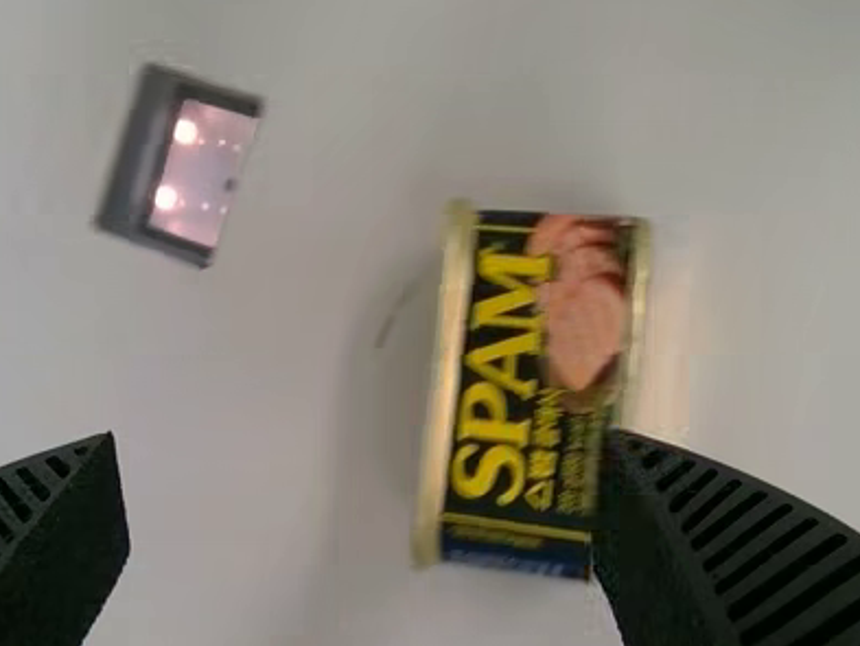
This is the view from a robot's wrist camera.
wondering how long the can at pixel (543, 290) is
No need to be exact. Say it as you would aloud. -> Eighty-nine millimetres
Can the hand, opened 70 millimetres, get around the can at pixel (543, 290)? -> Yes
